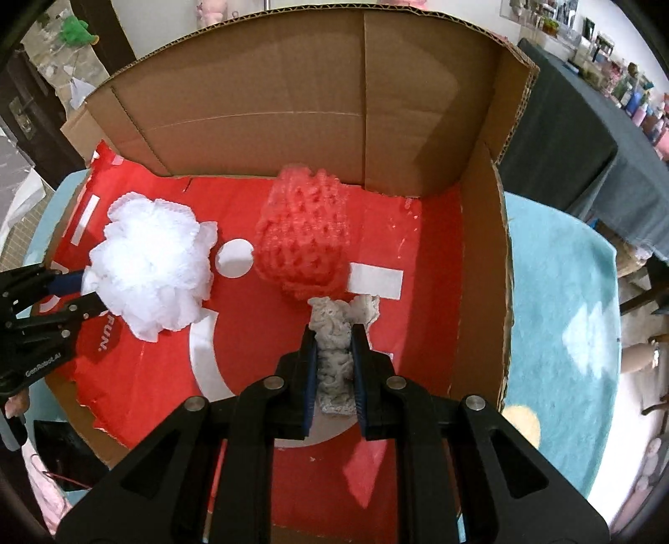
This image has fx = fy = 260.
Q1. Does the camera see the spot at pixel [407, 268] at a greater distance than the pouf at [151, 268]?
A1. yes

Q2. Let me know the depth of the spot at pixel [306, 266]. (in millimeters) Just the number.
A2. 131

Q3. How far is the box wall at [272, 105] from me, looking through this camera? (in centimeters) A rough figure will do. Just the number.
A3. 14

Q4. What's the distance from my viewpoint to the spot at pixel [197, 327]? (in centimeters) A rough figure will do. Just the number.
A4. 16

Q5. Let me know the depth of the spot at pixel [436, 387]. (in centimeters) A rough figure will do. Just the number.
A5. 12

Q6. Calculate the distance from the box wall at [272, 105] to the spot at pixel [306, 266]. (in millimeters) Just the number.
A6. 107

